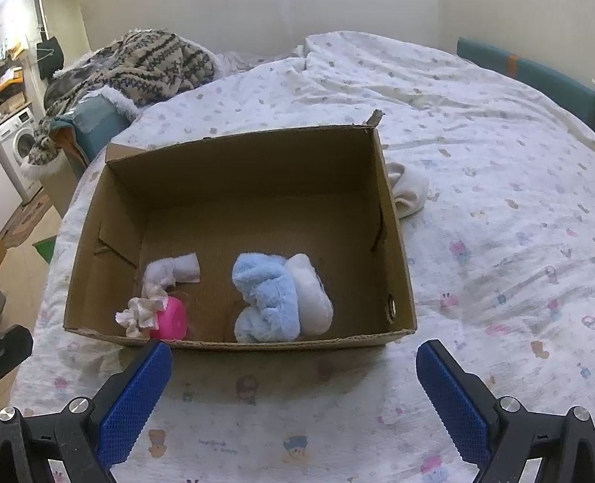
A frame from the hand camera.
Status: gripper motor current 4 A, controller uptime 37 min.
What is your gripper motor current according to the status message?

My gripper motor current is 4 A.

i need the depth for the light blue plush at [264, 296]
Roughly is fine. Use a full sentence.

The depth of the light blue plush at [264, 296] is 0.20 m.

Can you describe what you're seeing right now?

An open box holding a few soft items sits on a bed with a patterned sheet, with my gripper fingers in the foreground and a washing machine in the background at the left.

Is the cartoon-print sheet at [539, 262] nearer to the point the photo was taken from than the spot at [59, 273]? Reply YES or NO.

YES

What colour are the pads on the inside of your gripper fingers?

The pads on my gripper fingers are blue.

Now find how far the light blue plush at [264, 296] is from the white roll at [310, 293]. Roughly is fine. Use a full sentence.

From the white roll at [310, 293] to the light blue plush at [264, 296] it is 0.03 m.

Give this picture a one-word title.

Bedding

